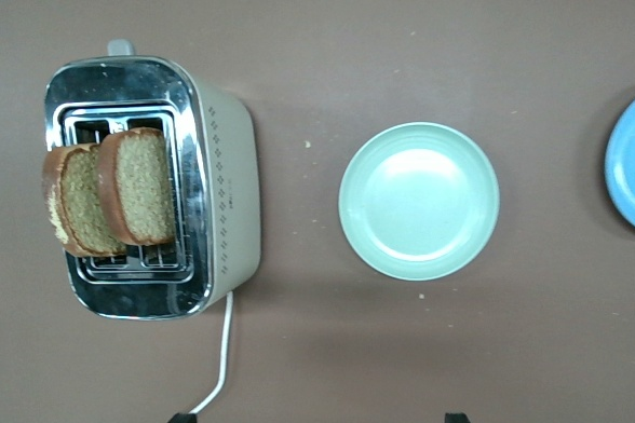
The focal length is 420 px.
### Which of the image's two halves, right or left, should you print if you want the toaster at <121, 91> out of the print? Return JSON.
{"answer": "right"}

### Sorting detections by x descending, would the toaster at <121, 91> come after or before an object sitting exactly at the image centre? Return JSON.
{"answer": "after"}

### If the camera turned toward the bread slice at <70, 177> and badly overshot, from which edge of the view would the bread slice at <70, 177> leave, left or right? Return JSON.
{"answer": "right"}

